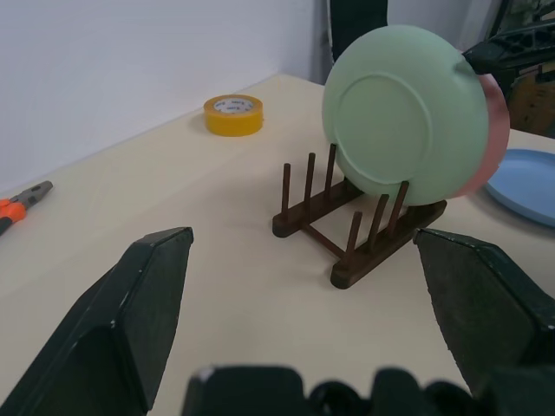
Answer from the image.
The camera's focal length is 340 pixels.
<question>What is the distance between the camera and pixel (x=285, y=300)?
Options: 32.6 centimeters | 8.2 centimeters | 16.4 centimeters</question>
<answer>32.6 centimeters</answer>
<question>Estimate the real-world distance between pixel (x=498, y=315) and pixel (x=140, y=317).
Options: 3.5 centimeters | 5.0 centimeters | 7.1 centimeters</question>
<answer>7.1 centimeters</answer>
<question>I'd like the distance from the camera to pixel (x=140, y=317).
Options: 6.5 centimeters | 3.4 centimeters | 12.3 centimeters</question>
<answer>6.5 centimeters</answer>
